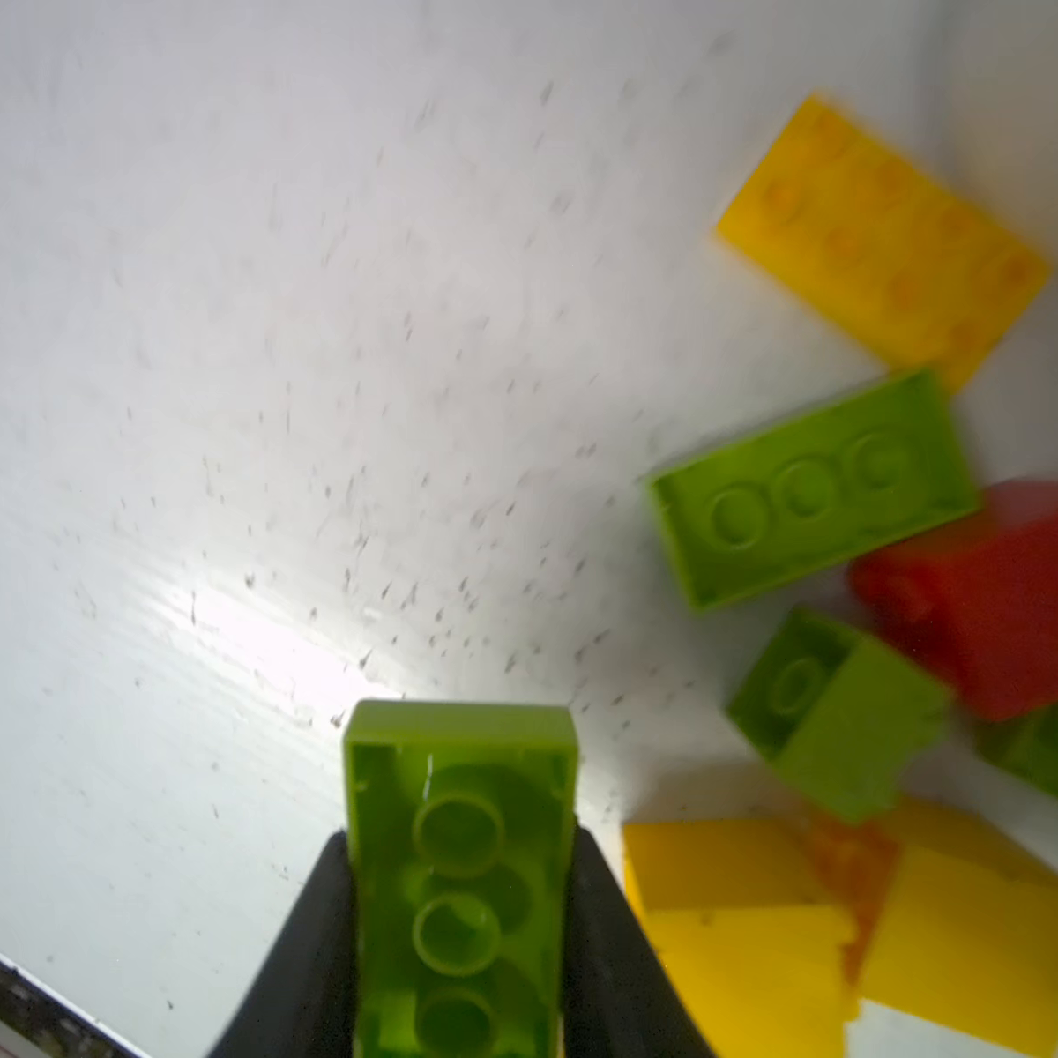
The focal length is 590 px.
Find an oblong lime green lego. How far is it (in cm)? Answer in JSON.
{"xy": [458, 778], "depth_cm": 7.8}
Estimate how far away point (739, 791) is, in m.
0.149
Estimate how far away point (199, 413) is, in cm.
16.0
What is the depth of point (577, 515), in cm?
15.0
